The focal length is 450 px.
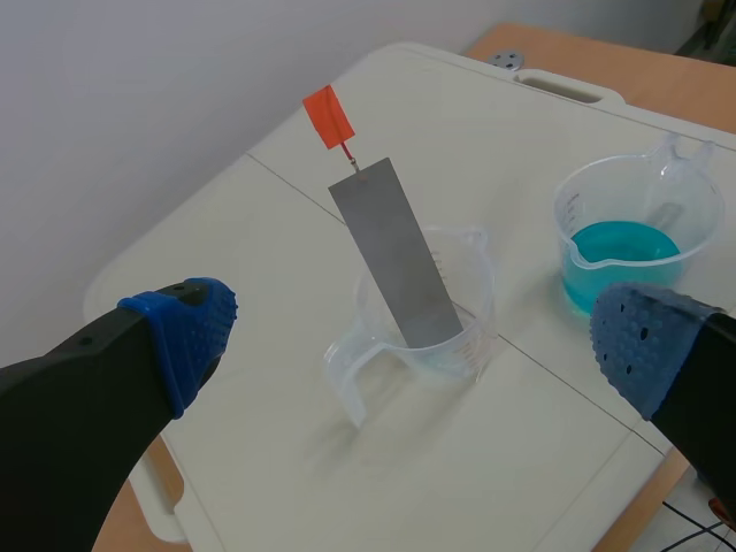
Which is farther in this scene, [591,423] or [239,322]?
[239,322]

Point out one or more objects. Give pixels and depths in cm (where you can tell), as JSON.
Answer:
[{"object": "plate", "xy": [398, 255], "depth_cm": 29.7}, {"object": "clear beaker", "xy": [472, 288]}]

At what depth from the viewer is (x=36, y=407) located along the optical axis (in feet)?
0.202

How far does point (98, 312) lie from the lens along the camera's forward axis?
51.7 cm

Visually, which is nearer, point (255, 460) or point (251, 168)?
point (255, 460)

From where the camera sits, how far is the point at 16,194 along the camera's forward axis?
57.3 cm

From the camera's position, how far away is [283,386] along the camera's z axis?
1.265ft

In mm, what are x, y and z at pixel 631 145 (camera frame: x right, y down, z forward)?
(240, -129, 414)

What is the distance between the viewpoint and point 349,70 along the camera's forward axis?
0.635 m

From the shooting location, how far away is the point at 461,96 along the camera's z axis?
0.529 meters

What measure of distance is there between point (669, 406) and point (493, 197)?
366 millimetres

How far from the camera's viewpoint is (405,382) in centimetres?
35.4

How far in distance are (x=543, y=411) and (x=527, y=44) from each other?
2.792 feet

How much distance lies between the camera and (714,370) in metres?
0.074

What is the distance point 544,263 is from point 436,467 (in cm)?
18.5

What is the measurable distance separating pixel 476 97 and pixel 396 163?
127 mm

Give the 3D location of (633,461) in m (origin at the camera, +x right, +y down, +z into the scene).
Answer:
(0.161, 0.109, 0.277)
